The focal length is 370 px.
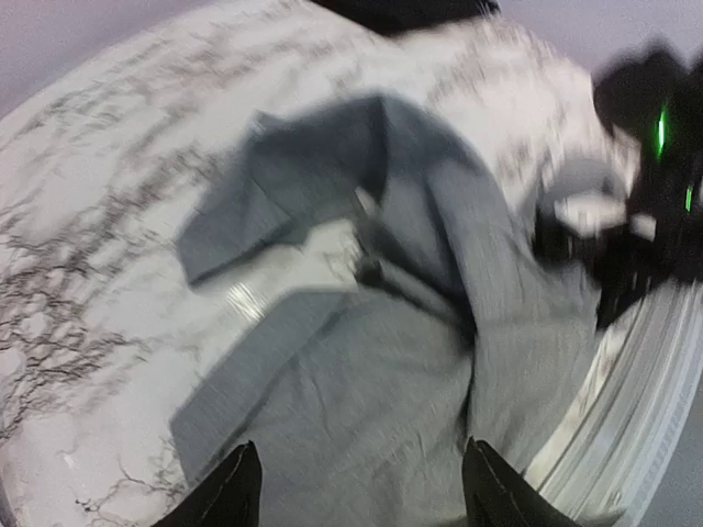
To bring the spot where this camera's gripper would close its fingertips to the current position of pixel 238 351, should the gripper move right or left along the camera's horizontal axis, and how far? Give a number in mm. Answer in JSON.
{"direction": "left", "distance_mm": 84}

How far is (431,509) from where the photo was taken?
0.706ft

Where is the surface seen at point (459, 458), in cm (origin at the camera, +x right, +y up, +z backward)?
(7.1, -13.1, -23.0)

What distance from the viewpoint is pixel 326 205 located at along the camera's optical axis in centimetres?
28.8

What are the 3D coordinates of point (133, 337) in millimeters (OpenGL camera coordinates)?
(-167, -50, -237)

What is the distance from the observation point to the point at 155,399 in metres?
0.22

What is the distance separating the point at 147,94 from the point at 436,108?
326 millimetres

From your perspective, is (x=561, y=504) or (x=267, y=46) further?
(x=267, y=46)

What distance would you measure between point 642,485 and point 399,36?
592 millimetres

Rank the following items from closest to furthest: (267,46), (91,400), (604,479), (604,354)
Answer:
(91,400) < (604,479) < (604,354) < (267,46)

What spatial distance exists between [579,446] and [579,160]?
0.32m

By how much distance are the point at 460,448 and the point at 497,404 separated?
1.83 inches

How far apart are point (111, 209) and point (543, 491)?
42.9cm

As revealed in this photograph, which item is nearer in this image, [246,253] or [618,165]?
[246,253]

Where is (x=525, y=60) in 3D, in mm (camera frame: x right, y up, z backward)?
(255, 320, -464)

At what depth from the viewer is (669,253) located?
20.0 centimetres

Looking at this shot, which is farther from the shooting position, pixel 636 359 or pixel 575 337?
pixel 636 359

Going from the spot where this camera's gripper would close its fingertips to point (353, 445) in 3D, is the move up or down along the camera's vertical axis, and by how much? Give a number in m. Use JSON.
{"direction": "down", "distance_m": 0.063}

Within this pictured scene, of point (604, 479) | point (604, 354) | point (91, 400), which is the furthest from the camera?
point (604, 354)

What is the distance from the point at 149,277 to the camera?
25.8 cm

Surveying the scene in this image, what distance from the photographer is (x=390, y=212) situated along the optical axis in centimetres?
26.1

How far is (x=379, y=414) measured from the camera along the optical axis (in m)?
0.24

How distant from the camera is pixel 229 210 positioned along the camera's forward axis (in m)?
0.25

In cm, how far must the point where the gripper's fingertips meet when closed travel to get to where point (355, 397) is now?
15.2

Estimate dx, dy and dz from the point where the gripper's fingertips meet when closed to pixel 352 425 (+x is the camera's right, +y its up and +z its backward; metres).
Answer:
(-0.005, -0.051, -0.141)

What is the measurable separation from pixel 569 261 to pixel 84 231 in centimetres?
39.9

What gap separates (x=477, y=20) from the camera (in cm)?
49.9
